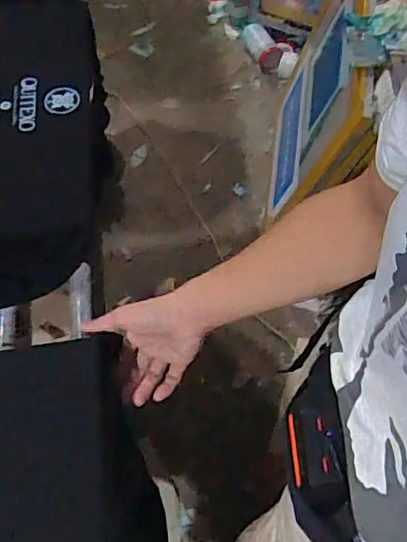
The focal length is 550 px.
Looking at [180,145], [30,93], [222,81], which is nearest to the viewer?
[30,93]

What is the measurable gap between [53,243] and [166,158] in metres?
0.747

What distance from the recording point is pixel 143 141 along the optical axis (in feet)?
6.097

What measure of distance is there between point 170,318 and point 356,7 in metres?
0.974

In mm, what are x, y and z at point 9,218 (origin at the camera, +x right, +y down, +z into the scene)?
(-388, -109, 1144)

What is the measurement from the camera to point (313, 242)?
0.530 metres

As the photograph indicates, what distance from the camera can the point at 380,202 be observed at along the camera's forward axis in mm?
443

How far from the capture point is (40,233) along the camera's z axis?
1189 millimetres

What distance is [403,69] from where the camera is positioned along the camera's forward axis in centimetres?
88.2

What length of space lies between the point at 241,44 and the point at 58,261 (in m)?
1.434

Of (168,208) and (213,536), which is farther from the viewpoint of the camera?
(168,208)

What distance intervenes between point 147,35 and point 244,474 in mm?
1656

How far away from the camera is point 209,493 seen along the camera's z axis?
4.595 ft

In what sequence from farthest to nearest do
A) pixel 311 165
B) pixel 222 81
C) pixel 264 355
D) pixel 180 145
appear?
pixel 222 81 → pixel 180 145 → pixel 264 355 → pixel 311 165

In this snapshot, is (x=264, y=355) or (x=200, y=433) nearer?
(x=200, y=433)

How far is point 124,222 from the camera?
5.497 feet

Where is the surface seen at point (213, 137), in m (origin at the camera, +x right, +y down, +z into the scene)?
(0.033, -0.481, 1.936)

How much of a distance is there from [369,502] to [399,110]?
0.299 metres

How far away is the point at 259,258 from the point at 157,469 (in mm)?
979

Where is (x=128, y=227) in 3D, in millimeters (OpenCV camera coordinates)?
(-224, -134, 1683)

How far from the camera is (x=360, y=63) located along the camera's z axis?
37.97 inches

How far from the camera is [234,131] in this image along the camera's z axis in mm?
1966

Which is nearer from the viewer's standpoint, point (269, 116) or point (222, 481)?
point (222, 481)
